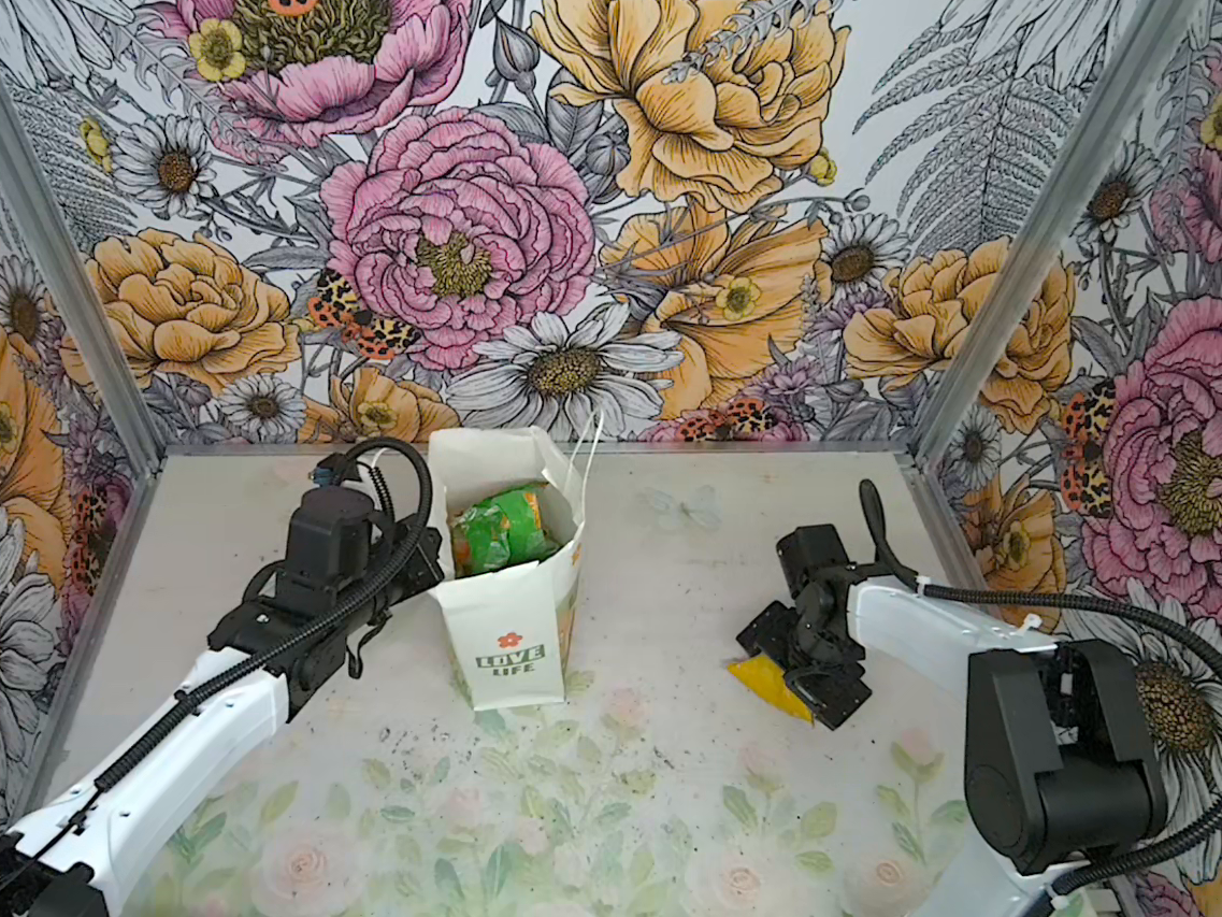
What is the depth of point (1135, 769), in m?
0.497
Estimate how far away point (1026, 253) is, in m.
1.001
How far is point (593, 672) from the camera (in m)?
0.995
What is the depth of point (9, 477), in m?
0.930
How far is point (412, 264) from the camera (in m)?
1.042
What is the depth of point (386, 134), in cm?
91.7
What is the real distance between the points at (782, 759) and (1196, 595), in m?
0.432
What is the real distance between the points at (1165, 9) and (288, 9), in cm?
86.2
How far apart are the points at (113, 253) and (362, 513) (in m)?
0.647
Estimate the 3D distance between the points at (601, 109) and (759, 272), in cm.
29.8
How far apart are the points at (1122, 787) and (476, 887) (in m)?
0.571
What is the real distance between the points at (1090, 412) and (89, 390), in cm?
125.8
